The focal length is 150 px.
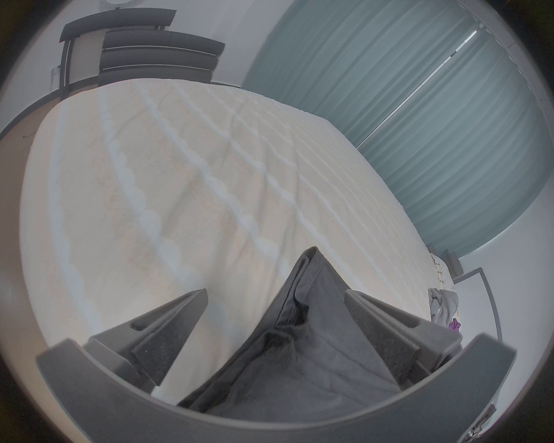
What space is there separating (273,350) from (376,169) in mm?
1588

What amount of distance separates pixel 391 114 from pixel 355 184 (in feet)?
4.00

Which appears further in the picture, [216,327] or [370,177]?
[370,177]

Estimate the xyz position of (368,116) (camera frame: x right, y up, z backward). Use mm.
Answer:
(825, 943, -1033)

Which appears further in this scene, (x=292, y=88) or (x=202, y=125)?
(x=292, y=88)

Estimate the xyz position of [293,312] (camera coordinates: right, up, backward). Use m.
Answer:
(0.016, -0.083, -0.123)

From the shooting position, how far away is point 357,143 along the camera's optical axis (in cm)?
120.9

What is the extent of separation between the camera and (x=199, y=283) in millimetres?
100

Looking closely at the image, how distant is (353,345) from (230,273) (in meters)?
0.16

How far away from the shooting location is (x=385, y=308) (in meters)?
0.06

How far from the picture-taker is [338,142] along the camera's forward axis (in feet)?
2.22

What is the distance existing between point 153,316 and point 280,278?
10.7 centimetres

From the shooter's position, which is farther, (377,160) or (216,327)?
(377,160)

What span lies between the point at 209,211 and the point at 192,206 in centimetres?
1.6

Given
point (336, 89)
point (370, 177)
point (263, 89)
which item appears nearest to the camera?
point (370, 177)

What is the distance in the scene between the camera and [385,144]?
1072mm

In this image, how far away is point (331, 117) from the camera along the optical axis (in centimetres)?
121.9

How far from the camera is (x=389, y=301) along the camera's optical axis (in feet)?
0.73

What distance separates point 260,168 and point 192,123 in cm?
13.0

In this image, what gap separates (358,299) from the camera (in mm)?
76

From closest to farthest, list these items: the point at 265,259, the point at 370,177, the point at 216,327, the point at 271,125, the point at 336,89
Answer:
the point at 216,327, the point at 265,259, the point at 271,125, the point at 370,177, the point at 336,89

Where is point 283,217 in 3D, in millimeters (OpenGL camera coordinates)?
(8, 5, -180)

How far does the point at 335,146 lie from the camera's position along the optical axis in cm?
56.5
